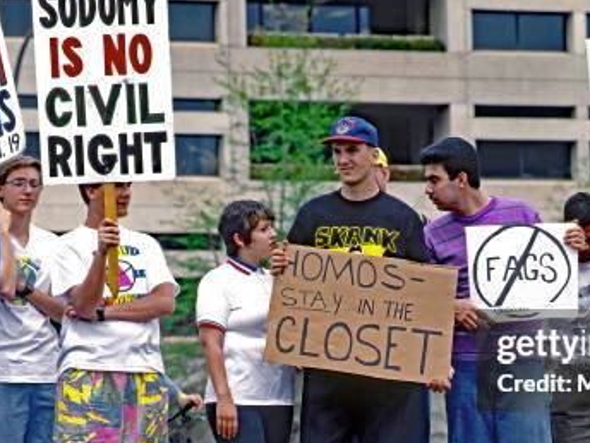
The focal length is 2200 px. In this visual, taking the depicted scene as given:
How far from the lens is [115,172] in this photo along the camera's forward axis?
1021 cm

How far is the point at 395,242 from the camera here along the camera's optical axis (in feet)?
32.1

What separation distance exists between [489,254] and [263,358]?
1189mm

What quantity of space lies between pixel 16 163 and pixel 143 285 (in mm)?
884

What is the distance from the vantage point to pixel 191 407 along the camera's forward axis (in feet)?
41.4

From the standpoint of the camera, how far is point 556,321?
10.2 meters

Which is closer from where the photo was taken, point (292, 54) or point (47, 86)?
point (47, 86)

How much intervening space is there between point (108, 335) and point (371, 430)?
127 cm

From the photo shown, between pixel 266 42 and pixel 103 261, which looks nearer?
pixel 103 261

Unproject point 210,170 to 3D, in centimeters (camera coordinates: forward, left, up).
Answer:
(5909, 227, 135)

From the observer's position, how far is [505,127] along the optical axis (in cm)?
6135

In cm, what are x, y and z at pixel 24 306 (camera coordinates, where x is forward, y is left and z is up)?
(1037, 126, -40)

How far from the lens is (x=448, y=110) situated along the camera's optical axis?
61072 mm

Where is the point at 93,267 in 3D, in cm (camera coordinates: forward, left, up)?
(985, 90, -20)

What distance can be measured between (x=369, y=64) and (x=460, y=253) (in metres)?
50.0

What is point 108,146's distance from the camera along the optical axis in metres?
10.3

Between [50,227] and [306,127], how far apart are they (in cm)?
1078

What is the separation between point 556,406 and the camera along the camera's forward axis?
10077 millimetres

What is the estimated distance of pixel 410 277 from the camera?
9751 mm

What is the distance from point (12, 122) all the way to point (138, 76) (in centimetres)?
79

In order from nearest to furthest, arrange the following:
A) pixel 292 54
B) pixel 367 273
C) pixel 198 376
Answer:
1. pixel 367 273
2. pixel 198 376
3. pixel 292 54

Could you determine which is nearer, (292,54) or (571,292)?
(571,292)

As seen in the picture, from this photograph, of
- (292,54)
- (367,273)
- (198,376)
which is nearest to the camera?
(367,273)
